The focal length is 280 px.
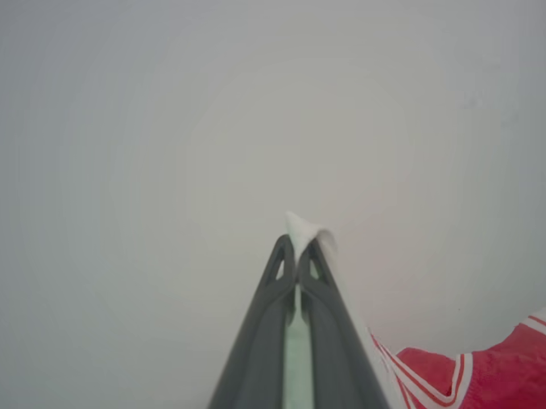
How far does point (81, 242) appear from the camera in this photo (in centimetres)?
32.4

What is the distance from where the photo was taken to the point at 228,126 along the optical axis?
364 millimetres

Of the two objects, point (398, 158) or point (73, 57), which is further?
point (398, 158)

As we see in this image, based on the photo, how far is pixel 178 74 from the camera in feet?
1.18

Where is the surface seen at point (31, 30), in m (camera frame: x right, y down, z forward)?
(-0.286, -0.205, 0.333)

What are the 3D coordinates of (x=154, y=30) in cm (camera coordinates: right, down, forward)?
(-15.1, -22.1, 35.7)

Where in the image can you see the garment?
(511, 371)

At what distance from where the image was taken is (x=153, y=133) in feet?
1.16

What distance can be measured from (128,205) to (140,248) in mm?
54

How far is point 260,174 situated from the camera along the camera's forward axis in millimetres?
373

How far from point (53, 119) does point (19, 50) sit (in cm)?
9.5

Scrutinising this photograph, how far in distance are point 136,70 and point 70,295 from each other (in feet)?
0.86

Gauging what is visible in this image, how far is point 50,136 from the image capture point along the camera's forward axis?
0.33m

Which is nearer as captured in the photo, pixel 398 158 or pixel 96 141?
pixel 96 141

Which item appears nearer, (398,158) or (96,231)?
(96,231)

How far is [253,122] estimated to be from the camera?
1.205 ft

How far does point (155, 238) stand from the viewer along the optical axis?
0.34 metres

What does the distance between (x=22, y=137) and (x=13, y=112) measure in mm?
32
